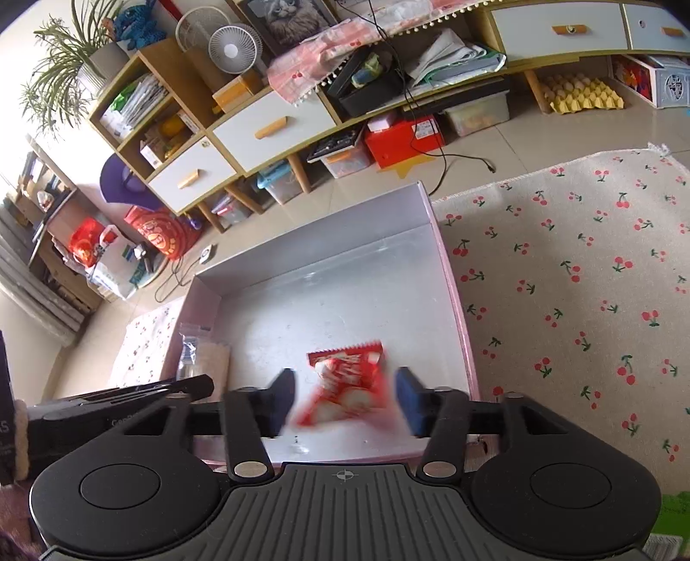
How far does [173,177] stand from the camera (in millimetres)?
1001

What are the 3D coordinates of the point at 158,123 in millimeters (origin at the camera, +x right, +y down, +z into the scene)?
(-730, -676, 962)

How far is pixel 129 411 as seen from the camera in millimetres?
139

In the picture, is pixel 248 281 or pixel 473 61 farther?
pixel 473 61

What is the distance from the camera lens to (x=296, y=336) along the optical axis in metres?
0.259

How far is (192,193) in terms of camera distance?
1066 mm

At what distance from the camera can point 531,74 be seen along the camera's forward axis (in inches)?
25.68

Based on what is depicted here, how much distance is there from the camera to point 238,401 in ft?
0.280

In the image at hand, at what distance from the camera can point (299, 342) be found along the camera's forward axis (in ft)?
0.835

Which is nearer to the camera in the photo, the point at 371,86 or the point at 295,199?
the point at 371,86

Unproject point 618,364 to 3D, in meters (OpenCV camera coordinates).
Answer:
(0.154, 0.038, 0.131)

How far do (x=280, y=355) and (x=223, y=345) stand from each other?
0.187 ft

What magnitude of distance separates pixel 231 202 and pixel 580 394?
48.58 inches

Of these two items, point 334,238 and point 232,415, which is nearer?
point 232,415

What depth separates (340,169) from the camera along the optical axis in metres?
1.010

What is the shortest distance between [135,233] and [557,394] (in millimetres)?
1842

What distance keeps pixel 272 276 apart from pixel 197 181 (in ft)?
3.074

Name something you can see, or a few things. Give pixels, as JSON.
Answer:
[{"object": "red packet", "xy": [345, 384]}]
